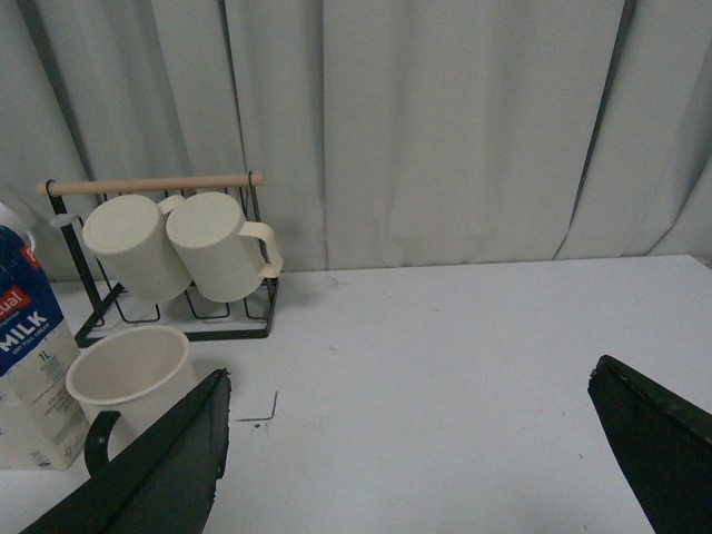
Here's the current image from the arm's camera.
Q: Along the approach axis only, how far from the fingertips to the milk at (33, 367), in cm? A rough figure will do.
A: Approximately 18 centimeters
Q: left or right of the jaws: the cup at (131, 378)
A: Left
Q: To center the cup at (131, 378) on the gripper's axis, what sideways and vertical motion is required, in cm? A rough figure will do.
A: 22 centimeters left; 22 centimeters down
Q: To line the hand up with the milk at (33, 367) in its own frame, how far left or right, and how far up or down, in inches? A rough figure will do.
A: 10 inches left; 6 inches down
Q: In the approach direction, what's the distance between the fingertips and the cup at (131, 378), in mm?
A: Approximately 232 millimeters
